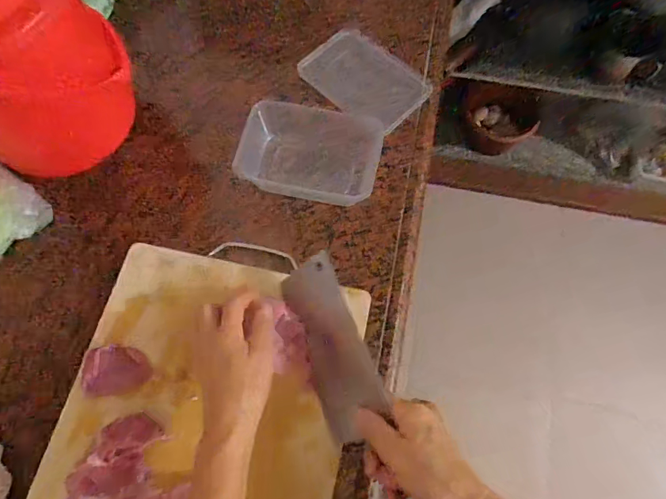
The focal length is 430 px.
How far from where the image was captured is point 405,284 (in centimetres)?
48.5

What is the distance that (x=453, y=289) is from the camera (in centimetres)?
151.4

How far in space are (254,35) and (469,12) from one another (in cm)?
58.0

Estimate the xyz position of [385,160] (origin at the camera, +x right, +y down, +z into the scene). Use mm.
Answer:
(66, -110, 530)

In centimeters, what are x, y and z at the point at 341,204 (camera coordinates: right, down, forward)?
(1.0, -5.4, 51.4)

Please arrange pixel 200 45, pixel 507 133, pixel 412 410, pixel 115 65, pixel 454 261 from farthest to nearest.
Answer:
pixel 454 261
pixel 507 133
pixel 200 45
pixel 115 65
pixel 412 410

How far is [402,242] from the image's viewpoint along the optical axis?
0.497 m

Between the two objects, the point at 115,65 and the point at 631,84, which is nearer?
the point at 115,65

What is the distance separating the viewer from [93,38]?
49.2cm

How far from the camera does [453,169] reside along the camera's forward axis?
1.403m

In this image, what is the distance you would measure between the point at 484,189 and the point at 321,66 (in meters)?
0.945

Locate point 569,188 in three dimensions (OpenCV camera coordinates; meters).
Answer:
(0.684, -0.175, 1.233)

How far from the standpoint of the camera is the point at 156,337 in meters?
0.442

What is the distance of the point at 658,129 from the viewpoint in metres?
1.102

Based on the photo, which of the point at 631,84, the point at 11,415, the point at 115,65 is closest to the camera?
the point at 11,415

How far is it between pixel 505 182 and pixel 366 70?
93.4 centimetres

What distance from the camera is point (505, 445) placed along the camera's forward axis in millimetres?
1409

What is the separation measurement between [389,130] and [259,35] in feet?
0.777

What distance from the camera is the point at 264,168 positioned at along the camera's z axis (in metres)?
0.512

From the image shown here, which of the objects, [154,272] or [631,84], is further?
[631,84]

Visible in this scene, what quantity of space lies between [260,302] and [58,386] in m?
0.242

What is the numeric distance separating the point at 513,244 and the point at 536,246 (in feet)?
0.224

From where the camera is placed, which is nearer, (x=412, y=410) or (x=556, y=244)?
(x=412, y=410)
